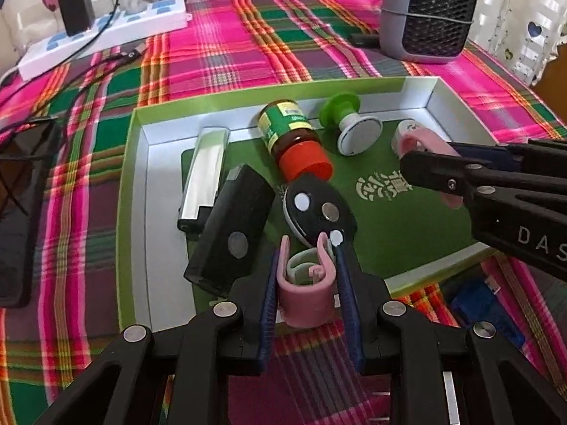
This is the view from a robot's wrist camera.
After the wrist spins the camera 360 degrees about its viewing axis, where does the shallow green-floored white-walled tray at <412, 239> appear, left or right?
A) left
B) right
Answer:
B
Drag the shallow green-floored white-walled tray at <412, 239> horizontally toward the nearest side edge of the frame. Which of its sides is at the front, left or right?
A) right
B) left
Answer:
A
